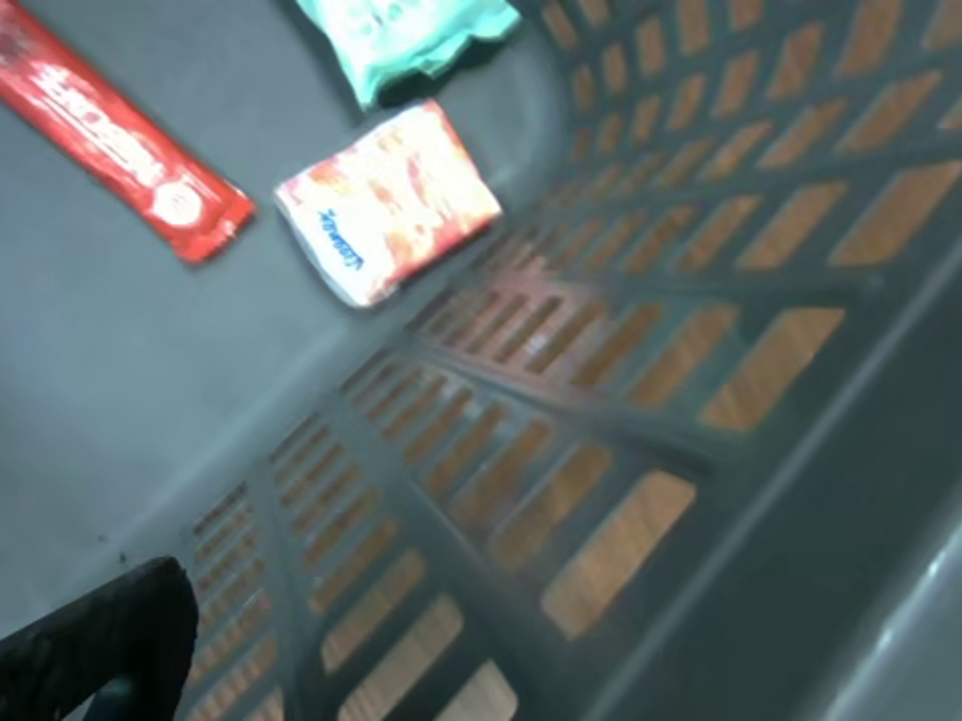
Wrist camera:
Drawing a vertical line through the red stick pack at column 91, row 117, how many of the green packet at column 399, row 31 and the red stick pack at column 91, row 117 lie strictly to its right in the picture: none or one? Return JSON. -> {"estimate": "one"}
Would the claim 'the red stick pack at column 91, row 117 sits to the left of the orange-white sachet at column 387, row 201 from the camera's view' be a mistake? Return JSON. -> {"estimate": "no"}
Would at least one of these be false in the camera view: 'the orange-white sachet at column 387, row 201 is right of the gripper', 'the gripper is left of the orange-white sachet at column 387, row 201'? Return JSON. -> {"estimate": "yes"}
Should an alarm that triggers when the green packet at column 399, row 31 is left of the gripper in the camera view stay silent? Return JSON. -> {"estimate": "no"}
